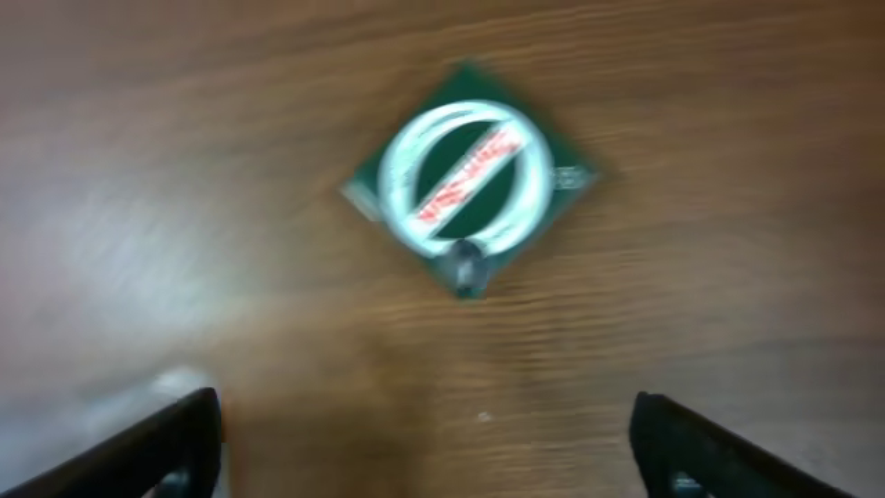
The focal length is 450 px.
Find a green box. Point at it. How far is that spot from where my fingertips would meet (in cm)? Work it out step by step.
Where the fingertips would meet: pixel (437, 412), depth ~ 9.5 cm
Green box: pixel (474, 177), depth ~ 15.7 cm
Ahead = object depth - fingertip depth = 15.7 - 9.5 = 6.2 cm
Right of the fingertips ~ 1.3 cm
Down from the fingertips ~ -5.9 cm
Distance = sqrt(ahead**2 + right**2 + down**2) = sqrt(6.2**2 + 1.3**2 + (-5.9)**2) = 8.7 cm
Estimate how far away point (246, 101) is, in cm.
19.4
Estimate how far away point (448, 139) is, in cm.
15.8
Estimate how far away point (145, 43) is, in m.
0.200
